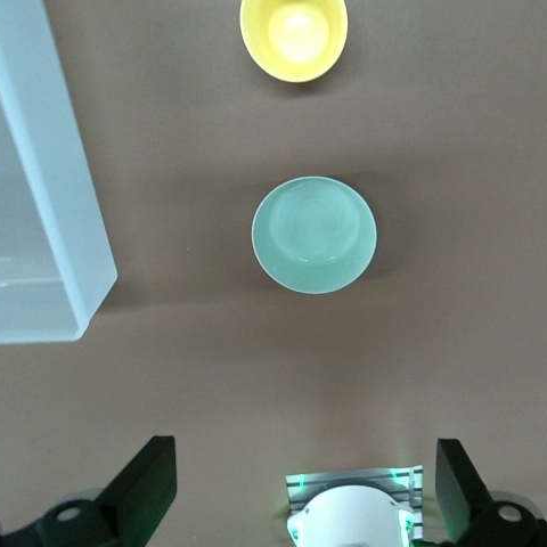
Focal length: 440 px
sideways offset of the cup at column 295, row 35 from fingertips - left: 2.6 cm
end effector approach offset of the bowl at column 313, row 236 - 32.2 cm
fingertips to the cup at column 295, row 35 along approach axis - 24.4 cm
